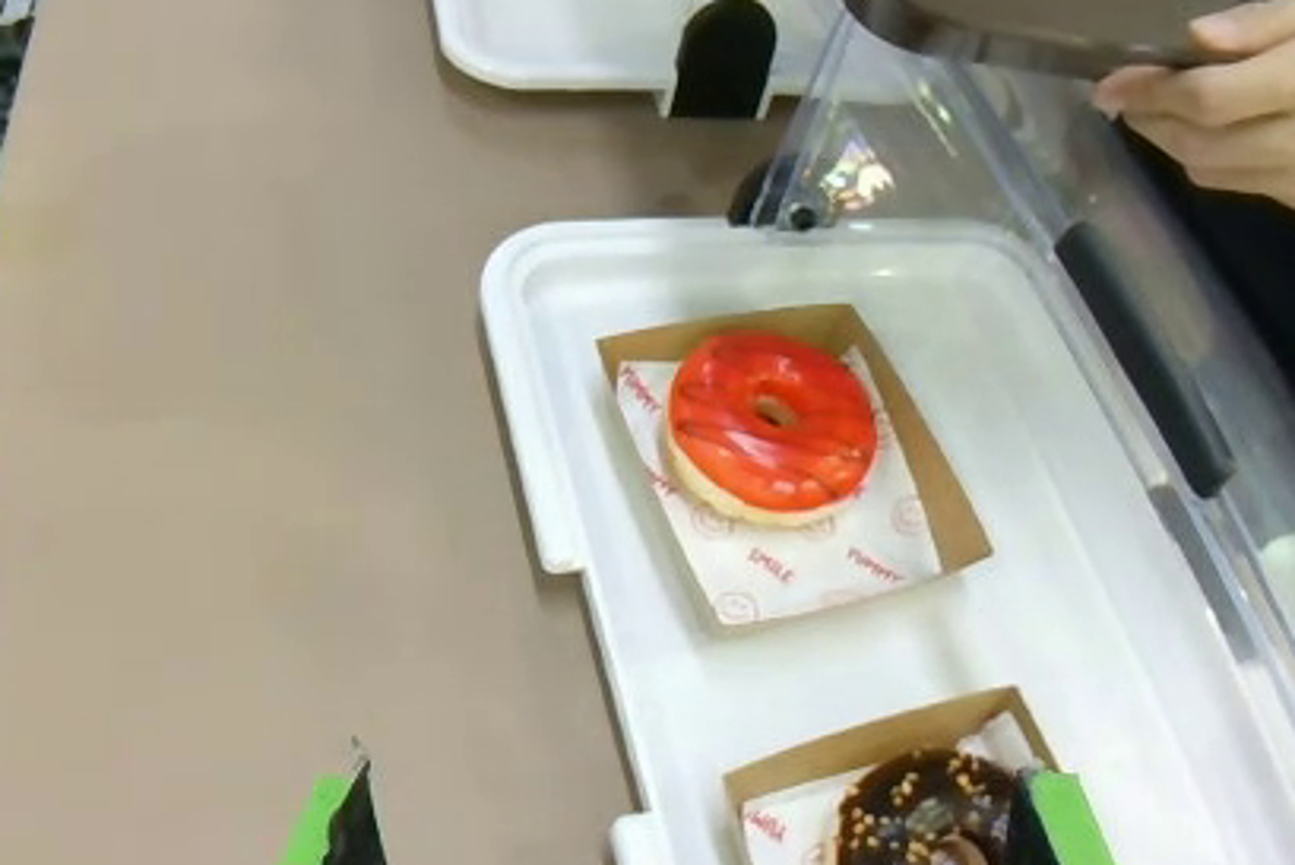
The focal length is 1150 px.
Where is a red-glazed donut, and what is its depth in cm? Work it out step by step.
Pixel: (770, 416)
Opposite edges: (672, 396), (873, 464)
Apparent size = √((873 - 672)² + (464 - 396)²) = 212 px
True size ≈ 8.8 cm
Distance from the camera = focal length × true size / apparent size = 1150 × 8.8 / 212 = 47.7 cm
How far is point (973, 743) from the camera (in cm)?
42.5
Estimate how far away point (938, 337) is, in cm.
56.0
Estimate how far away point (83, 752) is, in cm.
37.1
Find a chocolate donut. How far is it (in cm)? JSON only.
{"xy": [932, 806], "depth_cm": 39.2}
